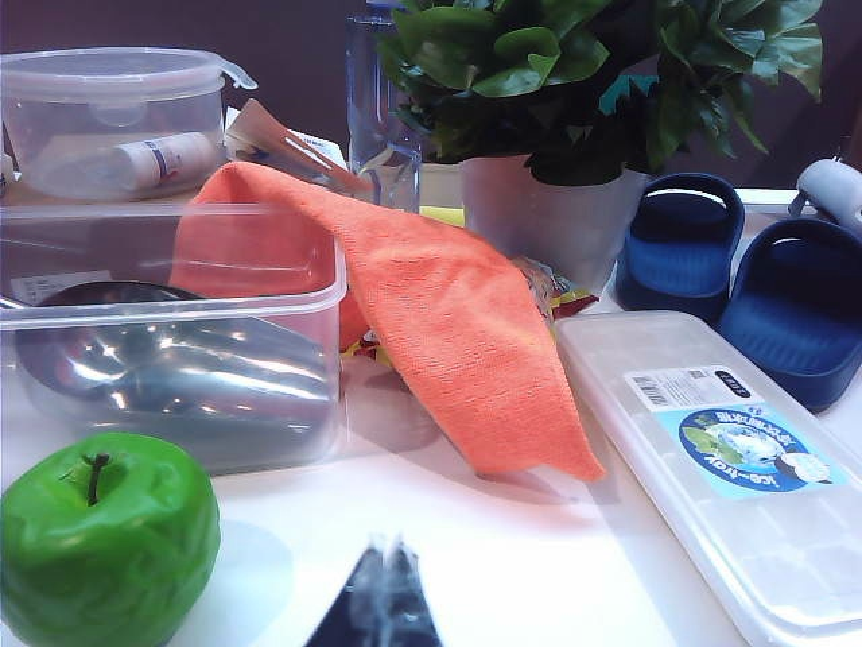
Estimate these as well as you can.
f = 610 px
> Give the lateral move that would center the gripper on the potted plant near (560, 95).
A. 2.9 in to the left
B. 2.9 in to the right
B.
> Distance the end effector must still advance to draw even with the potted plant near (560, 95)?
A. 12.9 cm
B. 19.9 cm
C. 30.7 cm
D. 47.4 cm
C.
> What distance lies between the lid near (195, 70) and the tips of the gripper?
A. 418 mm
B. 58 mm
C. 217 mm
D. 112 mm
A.
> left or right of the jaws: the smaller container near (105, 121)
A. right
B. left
B.
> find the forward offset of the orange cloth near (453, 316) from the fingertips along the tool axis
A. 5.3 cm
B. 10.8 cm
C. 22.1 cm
C.
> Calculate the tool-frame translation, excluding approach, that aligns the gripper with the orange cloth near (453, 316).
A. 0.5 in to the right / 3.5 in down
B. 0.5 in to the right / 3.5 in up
A.
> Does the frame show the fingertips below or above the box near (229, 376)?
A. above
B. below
B.
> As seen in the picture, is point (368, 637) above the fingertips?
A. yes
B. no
B.
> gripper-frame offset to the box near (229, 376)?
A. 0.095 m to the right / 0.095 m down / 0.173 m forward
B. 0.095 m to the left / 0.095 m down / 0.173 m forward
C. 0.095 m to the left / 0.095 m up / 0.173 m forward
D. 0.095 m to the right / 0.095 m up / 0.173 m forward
B.
